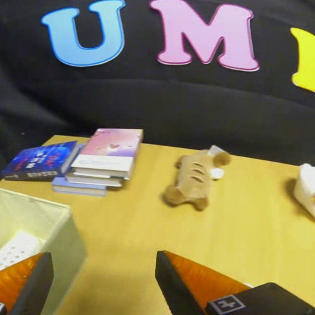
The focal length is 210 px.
Input: ok so the white remote control at (10, 252) and the brown plush toy at (195, 177), which one is further away from the camera in this shot
Format: JSON
Output: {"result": "brown plush toy"}
Input: Between the open pale storage box at (68, 236) and the white remote control at (10, 252), how far is it in m? Format: JSON
Output: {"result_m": 0.210}
Input: How far would I have to move to get from the brown plush toy at (195, 177) to the spot at pixel (210, 142) in a straight line in m? Format: JSON
Output: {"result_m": 0.332}
Input: The open pale storage box at (68, 236) closer than the spot at pixel (35, 191)? Format: JSON
Output: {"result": true}
